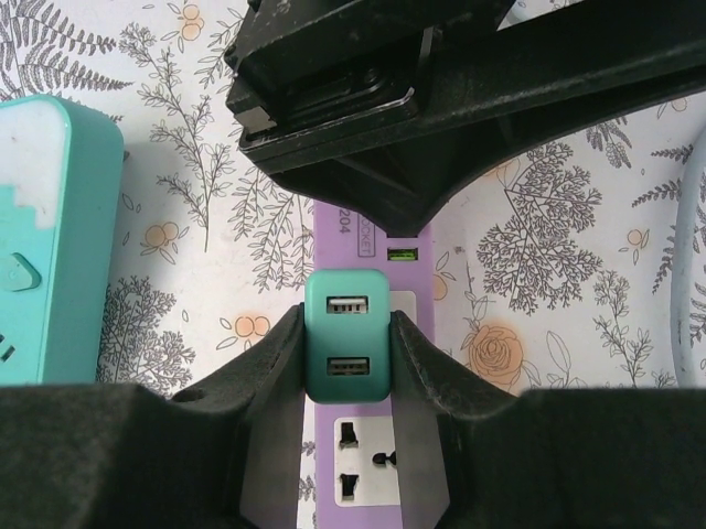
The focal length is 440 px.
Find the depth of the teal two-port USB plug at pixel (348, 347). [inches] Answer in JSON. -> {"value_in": 5.0}
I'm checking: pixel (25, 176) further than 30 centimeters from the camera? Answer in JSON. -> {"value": false}
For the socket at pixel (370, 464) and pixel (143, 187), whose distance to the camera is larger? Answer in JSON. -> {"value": "pixel (143, 187)"}
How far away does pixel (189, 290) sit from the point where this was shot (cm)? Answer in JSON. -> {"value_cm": 20.7}
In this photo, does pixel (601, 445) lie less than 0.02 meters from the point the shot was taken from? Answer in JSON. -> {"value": false}
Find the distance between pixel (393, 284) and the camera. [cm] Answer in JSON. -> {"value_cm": 17.6}
